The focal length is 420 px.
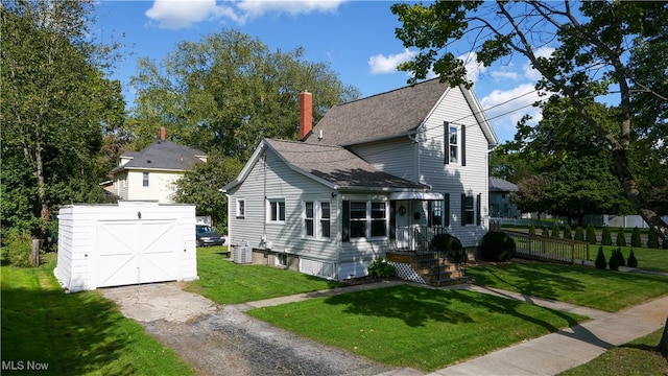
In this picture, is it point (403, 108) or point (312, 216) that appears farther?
point (403, 108)

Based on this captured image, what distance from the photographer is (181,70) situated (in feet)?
140

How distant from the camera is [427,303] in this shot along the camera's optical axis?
39.2ft

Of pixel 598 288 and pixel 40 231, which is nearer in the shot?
pixel 598 288

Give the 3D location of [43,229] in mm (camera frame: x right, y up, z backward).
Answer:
(-16358, -2320, -23453)

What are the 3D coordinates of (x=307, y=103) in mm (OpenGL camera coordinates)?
(-1620, 5113, -25359)

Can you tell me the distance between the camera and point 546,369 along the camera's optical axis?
7.30 m

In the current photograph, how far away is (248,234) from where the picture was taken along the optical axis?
820 inches

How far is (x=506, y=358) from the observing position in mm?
7812

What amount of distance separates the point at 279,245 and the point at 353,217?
4396mm

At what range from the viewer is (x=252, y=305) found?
11789 millimetres

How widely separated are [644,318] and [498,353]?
581 cm

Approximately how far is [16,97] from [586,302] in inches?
1033

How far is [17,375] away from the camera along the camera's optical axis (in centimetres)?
660

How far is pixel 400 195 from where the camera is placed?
1617 centimetres

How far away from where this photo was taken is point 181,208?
14789 mm

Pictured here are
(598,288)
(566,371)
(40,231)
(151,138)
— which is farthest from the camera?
(151,138)

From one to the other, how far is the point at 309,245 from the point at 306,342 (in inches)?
314

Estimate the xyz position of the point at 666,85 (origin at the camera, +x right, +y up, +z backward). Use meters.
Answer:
(10.68, 3.30, -13.39)

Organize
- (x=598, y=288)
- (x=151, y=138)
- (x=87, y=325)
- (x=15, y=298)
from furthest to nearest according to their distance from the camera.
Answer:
(x=151, y=138)
(x=598, y=288)
(x=15, y=298)
(x=87, y=325)

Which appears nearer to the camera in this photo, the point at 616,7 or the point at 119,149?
the point at 616,7

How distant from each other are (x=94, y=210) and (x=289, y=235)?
24.2ft

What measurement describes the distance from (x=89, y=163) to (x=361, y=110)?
17951mm
